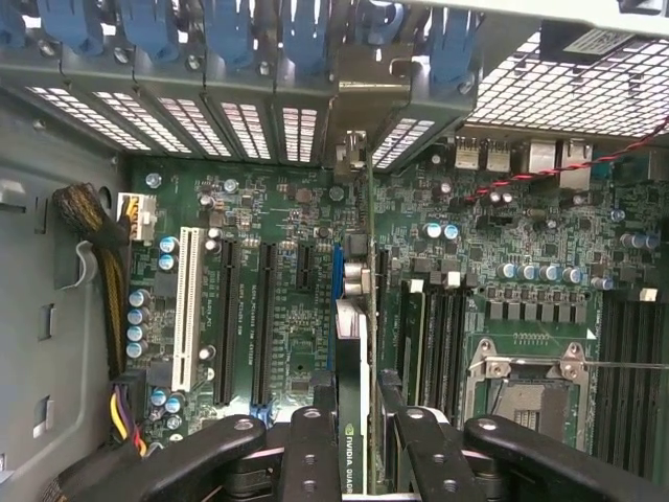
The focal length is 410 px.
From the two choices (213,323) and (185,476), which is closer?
(185,476)

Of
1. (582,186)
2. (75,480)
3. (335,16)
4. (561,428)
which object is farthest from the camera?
(561,428)

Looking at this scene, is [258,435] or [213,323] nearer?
[258,435]

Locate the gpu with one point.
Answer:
(353, 345)

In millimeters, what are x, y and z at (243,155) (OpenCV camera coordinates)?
(-46, -52, 210)

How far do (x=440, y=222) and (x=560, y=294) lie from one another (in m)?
0.084

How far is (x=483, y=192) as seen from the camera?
212 mm

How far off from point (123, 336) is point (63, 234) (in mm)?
68

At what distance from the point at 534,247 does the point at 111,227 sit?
0.727ft

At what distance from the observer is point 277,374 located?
0.751 feet

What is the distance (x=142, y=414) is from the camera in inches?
8.53

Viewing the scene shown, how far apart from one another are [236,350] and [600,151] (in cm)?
22.8

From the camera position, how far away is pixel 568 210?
24.3 centimetres

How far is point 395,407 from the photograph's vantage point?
0.409 feet

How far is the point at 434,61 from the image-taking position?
11.4 cm

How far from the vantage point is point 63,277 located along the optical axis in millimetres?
172

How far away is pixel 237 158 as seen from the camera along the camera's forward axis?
0.219 meters

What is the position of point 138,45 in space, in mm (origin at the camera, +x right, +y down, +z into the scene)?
(-53, -57, 110)

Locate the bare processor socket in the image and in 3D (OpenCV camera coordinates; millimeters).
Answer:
(528, 383), at (115, 75, 240)
